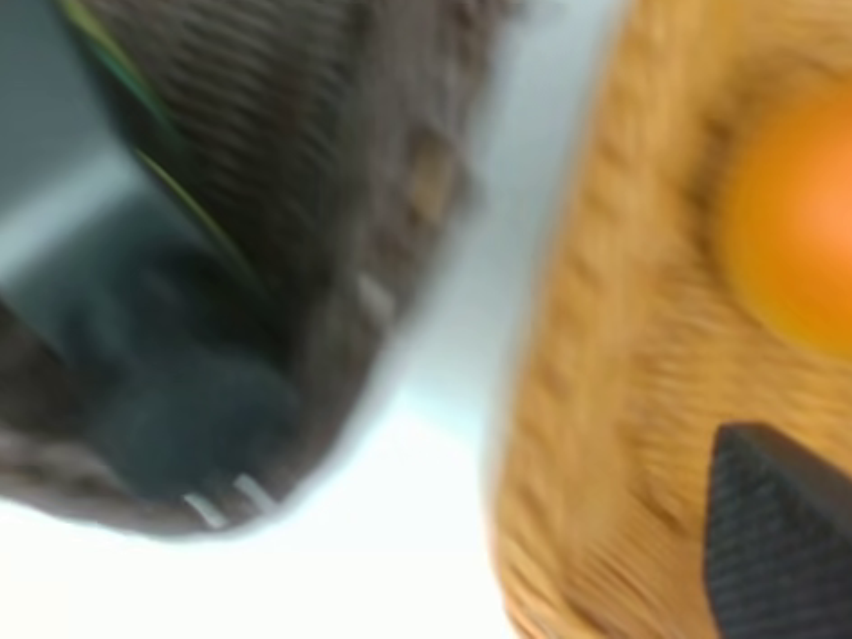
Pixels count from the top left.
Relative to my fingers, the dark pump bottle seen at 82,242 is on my left.
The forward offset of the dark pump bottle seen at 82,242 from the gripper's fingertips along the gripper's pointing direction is 10 cm.
